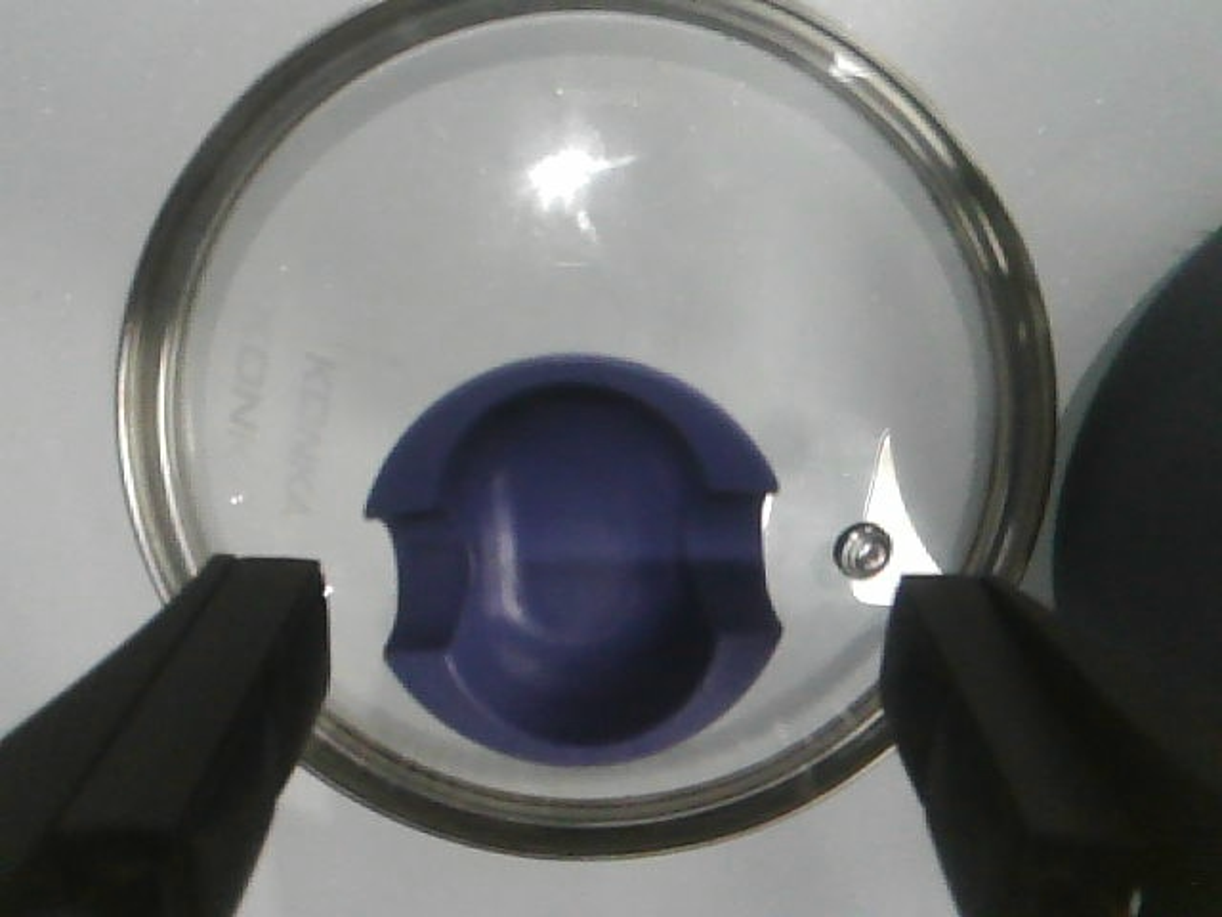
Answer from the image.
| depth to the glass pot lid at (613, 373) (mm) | 120 |
